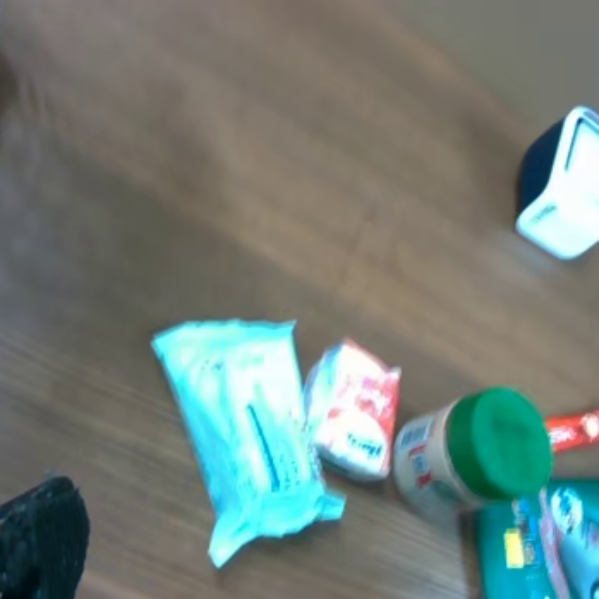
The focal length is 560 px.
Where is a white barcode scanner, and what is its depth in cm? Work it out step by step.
Location: (574, 162)
Endpoints: (555, 255), (586, 107)
Span in the image = √((586 - 555)² + (255 - 107)²) = 151 px
True span ≈ 15.2 cm
Depth = focal length × true span / span in the image = 560 × 15.2 / 151 = 56.4 cm
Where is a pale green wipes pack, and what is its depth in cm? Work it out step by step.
Location: (227, 359)
Endpoints: (218, 321), (279, 536)
Span in the image = √((279 - 218)² + (536 - 321)²) = 223 px
True span ≈ 12.5 cm
Depth = focal length × true span / span in the image = 560 × 12.5 / 223 = 31.4 cm
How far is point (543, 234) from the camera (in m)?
0.56
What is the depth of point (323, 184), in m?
0.45
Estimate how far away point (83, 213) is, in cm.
32.8
